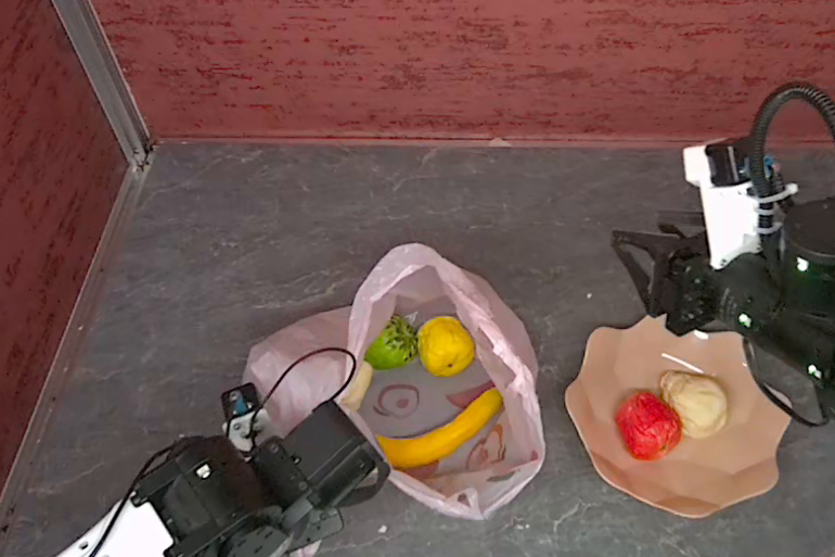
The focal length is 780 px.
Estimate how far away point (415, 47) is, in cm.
112.3
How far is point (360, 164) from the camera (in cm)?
121.3
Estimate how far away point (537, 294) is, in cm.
106.8
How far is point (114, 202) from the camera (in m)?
1.224
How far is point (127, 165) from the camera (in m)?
1.268
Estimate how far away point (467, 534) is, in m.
0.862
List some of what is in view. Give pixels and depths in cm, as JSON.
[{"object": "red fake strawberry", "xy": [647, 427], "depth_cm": 86.9}, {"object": "yellow fake lemon", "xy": [444, 341], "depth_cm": 94.0}]
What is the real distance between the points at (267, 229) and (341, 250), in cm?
11.8
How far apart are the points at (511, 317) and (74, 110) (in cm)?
67.2
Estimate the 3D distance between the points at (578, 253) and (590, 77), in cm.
26.7
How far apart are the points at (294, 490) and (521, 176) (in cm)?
72.3
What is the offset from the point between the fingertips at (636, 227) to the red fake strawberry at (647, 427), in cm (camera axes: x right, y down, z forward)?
5.3, 22.3, 20.0
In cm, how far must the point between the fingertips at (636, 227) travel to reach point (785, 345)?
17.5
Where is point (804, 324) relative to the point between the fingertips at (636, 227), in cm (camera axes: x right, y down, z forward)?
8.3, 6.3, -14.7
